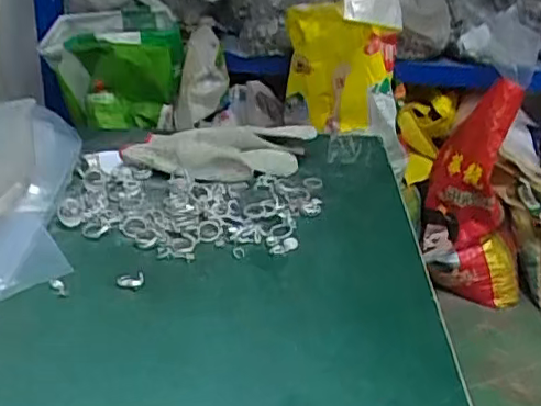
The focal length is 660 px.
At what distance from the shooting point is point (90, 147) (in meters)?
0.72

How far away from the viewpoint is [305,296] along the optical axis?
1.724ft

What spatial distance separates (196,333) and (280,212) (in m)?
0.18

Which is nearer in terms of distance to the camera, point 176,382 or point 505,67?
point 176,382

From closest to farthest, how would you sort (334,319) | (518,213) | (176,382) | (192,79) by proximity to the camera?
(176,382) → (334,319) → (192,79) → (518,213)

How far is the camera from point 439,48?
176.9 cm

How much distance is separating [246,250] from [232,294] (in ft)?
0.20

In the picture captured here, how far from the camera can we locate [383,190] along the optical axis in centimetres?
69.4

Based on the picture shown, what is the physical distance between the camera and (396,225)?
2.058 ft

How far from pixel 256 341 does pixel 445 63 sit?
147.8 cm

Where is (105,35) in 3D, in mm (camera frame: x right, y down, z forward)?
(-411, -417, 1655)

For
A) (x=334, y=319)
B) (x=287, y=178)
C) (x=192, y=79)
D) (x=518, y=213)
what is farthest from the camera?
(x=518, y=213)

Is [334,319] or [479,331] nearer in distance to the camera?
[334,319]

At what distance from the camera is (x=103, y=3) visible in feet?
5.93

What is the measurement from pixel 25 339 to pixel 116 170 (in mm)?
268

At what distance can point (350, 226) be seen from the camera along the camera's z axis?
627 millimetres

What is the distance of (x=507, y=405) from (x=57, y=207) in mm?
1226

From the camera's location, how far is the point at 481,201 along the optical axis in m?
1.68

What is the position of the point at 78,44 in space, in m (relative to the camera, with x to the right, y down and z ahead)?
(-0.473, -0.392, 1.642)

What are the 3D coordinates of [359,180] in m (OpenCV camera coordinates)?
(0.095, -0.024, 0.712)

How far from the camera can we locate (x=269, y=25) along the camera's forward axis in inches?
69.88

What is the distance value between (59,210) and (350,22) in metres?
1.05

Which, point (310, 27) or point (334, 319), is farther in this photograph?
point (310, 27)
